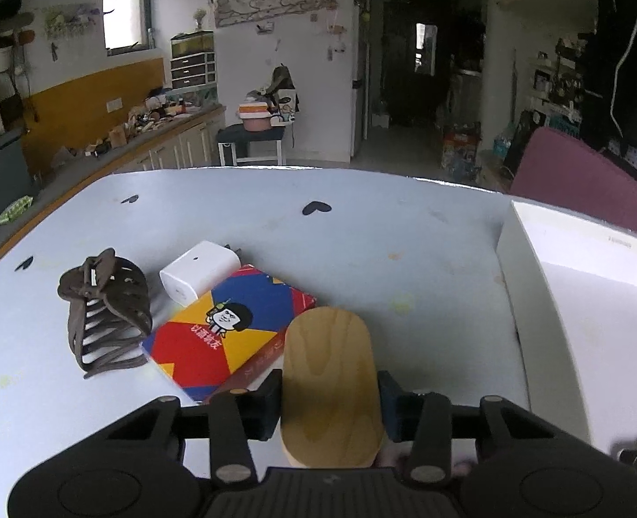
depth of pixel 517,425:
3 inches.
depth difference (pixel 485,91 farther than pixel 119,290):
77 inches.
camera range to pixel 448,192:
14 inches.
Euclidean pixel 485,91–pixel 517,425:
110 inches.
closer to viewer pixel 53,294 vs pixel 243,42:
Pixel 53,294.
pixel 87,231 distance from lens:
13 inches.
